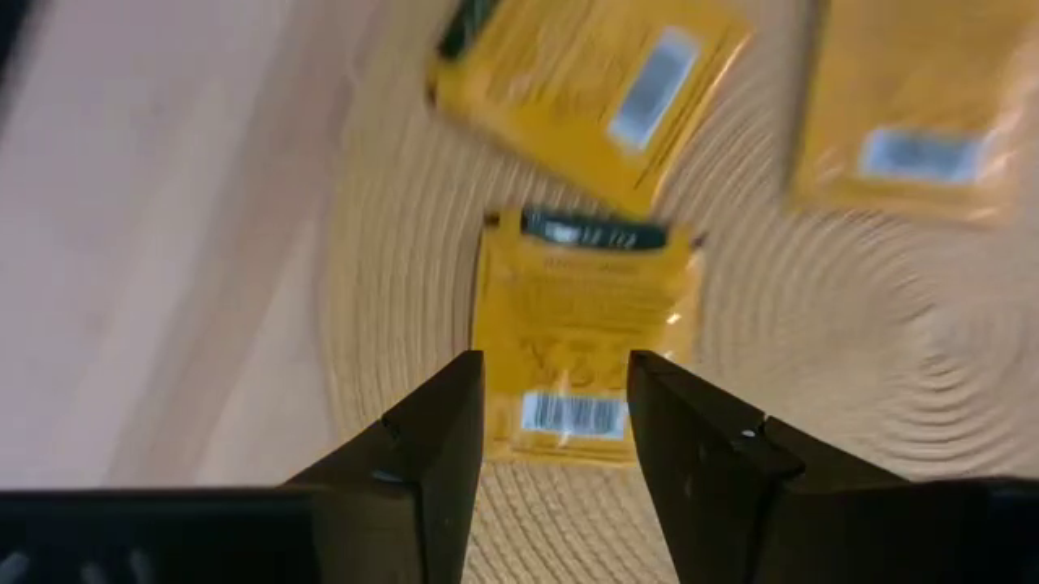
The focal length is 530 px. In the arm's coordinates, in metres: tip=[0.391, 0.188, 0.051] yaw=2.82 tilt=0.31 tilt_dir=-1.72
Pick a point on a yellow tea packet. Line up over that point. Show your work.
Yellow tea packet: pixel (586, 281)
Where the gripper would land: (561, 344)
Gap right in the image ≈ 0.008 m
Gap up in the image ≈ 0.018 m
Image right, in the arm's axes = (cos(yaw), sin(yaw)) = (cos(2.82), sin(2.82)) = (-0.949, 0.316)
Image up, in the arm's axes = (-sin(yaw), cos(yaw)) = (-0.316, -0.949)
Move = gap right × image right + gap up × image up = 0.008 × (-0.949, 0.316) + 0.018 × (-0.316, -0.949) = (-0.013, -0.015) m
Goal = tip + move = (0.391, 0.188) + (-0.013, -0.015) = (0.378, 0.173) m
Distance to move = √((-0.013)² + (-0.015)²) = 0.01985 m
Already lined up (within 0.02 m)? 0.01985 < 0.02, so yes
